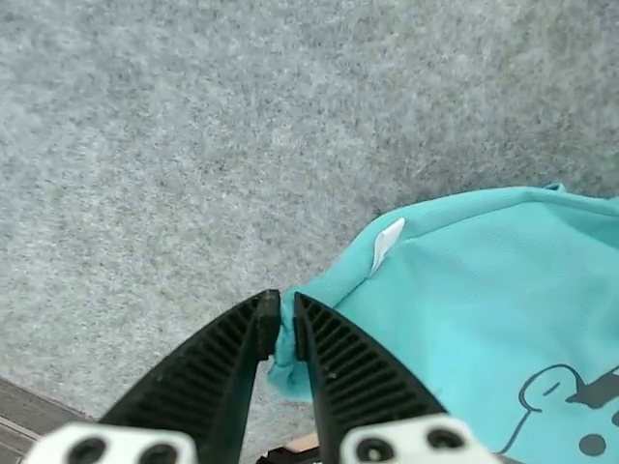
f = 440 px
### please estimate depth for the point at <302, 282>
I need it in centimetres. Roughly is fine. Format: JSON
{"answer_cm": 21}

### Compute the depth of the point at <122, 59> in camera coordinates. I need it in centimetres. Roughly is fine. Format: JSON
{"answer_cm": 17}

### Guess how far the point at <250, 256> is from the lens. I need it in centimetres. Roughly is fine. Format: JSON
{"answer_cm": 20}

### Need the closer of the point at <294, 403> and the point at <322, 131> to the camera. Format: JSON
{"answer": "point at <322, 131>"}

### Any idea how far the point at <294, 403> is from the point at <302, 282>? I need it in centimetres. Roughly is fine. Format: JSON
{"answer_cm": 7}

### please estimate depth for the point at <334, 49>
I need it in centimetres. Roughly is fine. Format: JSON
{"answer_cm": 17}

